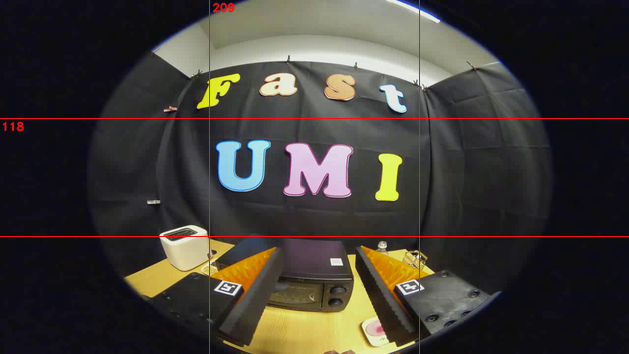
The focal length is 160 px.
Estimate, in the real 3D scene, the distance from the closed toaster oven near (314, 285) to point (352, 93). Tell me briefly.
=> ~1113 millimetres
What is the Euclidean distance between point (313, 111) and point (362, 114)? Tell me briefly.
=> approx 302 millimetres
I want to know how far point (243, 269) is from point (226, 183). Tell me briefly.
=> 815 millimetres
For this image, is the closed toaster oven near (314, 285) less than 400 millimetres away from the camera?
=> Yep.
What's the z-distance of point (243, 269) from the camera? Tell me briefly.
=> Roughly 92 millimetres.
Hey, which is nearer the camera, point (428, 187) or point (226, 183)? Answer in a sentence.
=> That's point (226, 183).
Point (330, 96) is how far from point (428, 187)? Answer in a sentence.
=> My estimate is 952 millimetres.
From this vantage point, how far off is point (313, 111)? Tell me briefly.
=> 833 millimetres or so.
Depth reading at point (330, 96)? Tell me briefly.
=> 854 millimetres.
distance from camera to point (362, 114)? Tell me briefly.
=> Looks like 880 millimetres.
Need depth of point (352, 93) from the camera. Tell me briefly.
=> Close to 873 millimetres.
